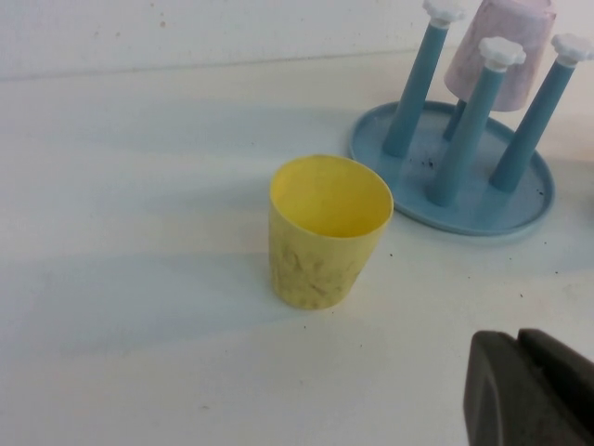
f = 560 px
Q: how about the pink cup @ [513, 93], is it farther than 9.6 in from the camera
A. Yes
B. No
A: A. Yes
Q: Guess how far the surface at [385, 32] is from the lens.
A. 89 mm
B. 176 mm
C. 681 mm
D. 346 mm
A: C. 681 mm
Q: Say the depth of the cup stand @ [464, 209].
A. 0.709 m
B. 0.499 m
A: B. 0.499 m
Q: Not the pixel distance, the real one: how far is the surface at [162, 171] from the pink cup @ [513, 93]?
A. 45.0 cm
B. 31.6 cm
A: B. 31.6 cm
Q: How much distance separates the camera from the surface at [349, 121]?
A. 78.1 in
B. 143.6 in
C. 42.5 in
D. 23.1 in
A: D. 23.1 in
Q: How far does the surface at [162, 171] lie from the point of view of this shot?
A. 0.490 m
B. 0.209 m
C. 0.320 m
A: A. 0.490 m
